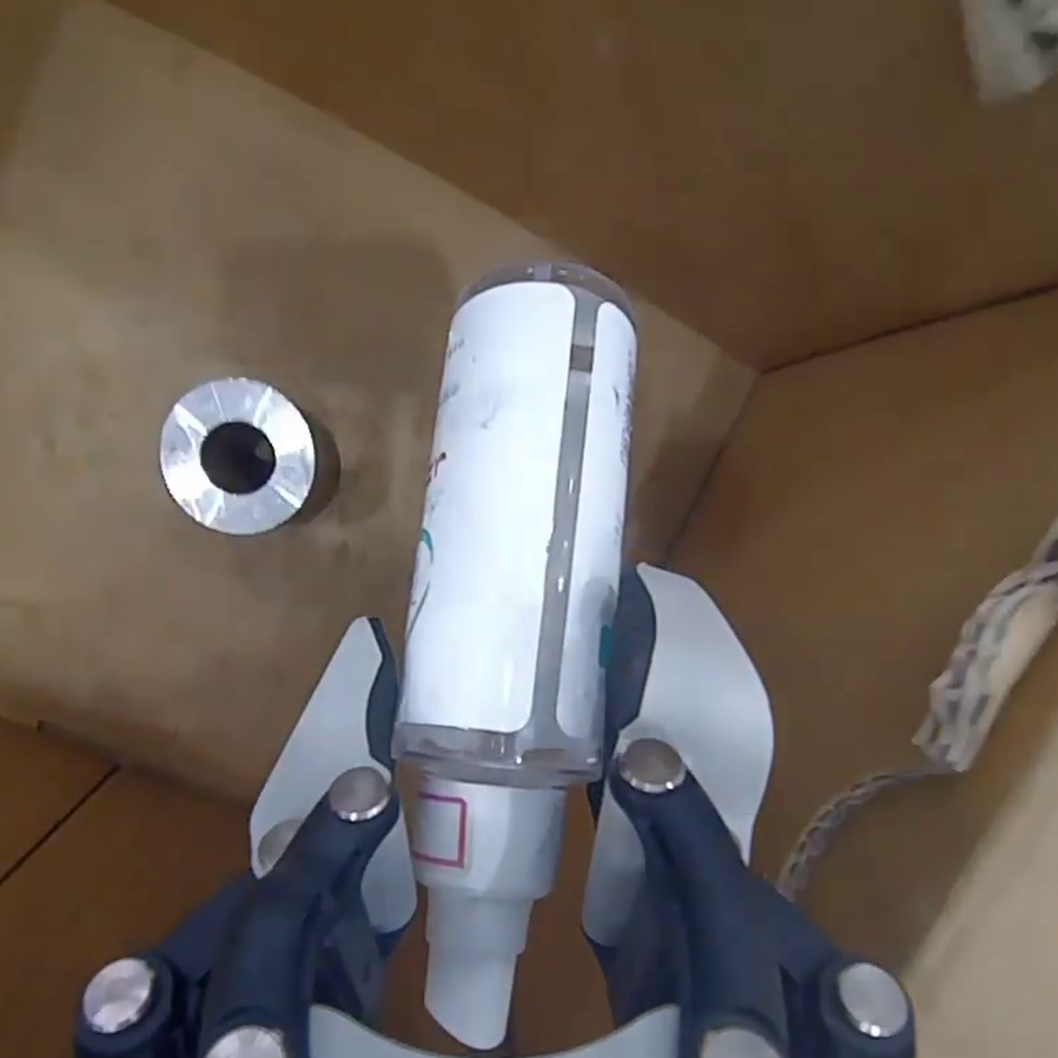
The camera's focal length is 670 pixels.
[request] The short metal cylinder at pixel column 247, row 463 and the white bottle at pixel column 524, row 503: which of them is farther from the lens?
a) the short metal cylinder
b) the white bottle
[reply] a
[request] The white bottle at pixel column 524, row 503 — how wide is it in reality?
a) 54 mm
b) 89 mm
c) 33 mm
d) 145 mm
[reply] c
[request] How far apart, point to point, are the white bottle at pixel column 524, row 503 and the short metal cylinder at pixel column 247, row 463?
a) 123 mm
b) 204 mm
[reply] a
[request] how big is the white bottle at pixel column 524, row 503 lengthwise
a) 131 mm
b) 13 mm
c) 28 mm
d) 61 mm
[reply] a
